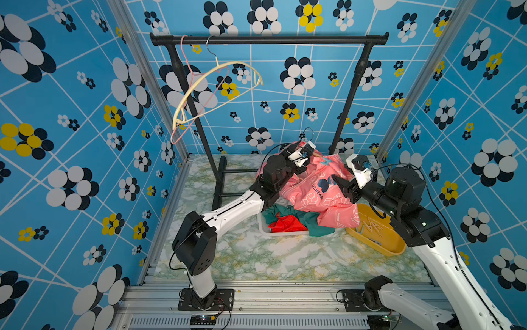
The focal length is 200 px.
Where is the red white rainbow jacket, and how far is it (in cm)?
(287, 223), 84.3 cm
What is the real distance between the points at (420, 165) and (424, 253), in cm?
65.2
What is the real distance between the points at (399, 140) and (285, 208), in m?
0.734
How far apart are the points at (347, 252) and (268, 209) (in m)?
0.389
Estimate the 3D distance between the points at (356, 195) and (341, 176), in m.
0.077
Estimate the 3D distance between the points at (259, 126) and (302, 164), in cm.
53.3
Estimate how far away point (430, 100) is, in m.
0.876
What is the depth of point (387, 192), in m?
0.490
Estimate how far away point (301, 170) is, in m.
0.696
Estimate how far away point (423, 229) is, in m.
0.433
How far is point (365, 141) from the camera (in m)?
1.192
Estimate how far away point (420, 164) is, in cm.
93.1
